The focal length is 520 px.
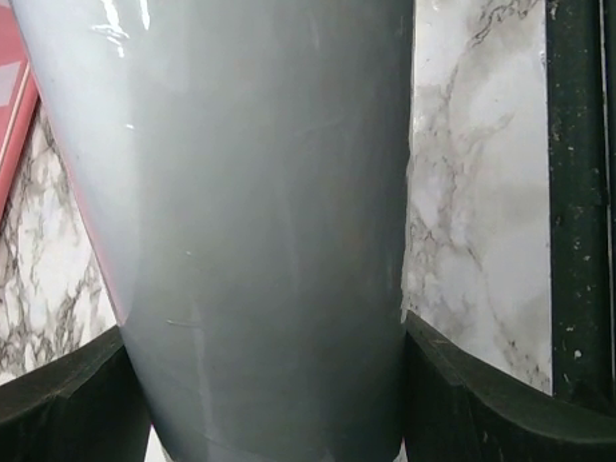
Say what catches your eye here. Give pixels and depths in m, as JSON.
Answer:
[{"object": "tube", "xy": [257, 198], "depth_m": 0.078}]

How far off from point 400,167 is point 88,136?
0.05m

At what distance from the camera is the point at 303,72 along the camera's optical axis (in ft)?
0.24

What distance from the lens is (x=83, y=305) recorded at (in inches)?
13.51

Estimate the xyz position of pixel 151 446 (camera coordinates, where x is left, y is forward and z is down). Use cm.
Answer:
(9.9, 32.1, 13.6)

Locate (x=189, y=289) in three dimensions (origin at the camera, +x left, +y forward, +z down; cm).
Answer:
(1.9, 8.5, 1.0)

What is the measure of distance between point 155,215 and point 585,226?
21.9 centimetres

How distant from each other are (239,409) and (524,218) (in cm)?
19.2

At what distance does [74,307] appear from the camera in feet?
1.14

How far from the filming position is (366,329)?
0.10m

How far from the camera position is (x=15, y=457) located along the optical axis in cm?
6.9

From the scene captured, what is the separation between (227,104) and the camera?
0.237 ft

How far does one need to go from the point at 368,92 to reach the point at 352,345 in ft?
0.15

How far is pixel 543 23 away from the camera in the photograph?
24.4 cm

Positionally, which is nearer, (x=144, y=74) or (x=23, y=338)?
(x=144, y=74)

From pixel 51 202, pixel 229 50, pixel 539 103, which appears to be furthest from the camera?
pixel 51 202

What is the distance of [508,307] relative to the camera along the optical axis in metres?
0.25

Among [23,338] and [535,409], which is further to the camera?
[23,338]
